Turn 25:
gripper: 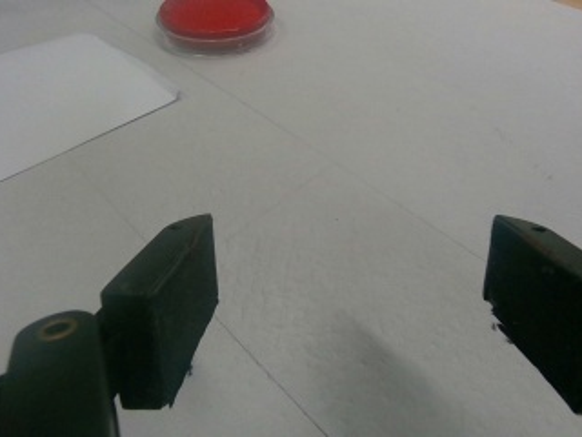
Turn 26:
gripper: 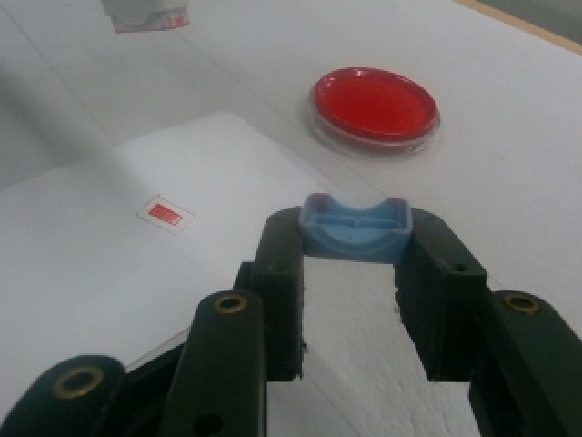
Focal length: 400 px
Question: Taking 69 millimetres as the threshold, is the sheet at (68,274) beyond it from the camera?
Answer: yes

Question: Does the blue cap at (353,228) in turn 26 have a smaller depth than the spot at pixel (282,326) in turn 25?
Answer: yes

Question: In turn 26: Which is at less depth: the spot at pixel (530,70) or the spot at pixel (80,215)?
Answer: the spot at pixel (80,215)

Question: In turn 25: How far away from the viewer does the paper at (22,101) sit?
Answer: 227 millimetres

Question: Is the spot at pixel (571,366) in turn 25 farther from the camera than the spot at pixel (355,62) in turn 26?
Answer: no

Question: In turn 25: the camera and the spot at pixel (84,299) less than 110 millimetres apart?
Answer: no

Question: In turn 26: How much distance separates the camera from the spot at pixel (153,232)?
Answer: 173 millimetres

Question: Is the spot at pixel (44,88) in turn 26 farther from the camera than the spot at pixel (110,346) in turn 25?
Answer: yes

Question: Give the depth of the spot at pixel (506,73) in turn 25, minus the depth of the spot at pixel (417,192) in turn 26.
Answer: 44 millimetres

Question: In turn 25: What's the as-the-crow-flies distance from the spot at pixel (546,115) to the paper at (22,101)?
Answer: 297 millimetres

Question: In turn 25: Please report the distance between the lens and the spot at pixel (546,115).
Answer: 220 millimetres

